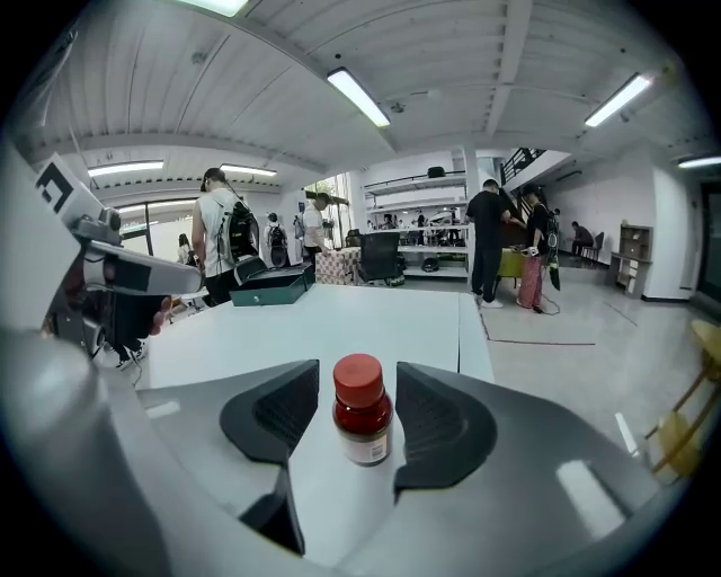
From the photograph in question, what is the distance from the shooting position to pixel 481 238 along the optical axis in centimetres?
180.7

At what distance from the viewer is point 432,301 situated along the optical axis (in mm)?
432

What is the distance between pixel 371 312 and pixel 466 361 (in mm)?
242

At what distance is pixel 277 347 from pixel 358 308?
223 millimetres

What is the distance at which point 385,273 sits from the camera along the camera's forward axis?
217.2 cm

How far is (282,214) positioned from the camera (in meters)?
5.063

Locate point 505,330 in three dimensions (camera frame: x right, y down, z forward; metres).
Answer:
(1.511, 0.498, 1.410)

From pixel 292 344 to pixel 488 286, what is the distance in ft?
7.728

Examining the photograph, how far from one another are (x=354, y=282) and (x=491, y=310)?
1.818 m

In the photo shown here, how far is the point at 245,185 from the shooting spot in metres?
3.915

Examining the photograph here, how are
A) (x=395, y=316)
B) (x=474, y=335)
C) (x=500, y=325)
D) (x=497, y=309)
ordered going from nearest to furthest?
(x=474, y=335) < (x=395, y=316) < (x=500, y=325) < (x=497, y=309)

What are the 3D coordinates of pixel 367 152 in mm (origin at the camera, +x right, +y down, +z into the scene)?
(208, -2994, 3377)

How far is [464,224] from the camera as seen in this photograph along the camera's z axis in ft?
9.003

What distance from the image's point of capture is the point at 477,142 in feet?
7.588

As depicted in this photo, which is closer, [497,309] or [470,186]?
[497,309]

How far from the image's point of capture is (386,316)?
1.275ft

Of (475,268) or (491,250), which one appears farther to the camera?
(475,268)
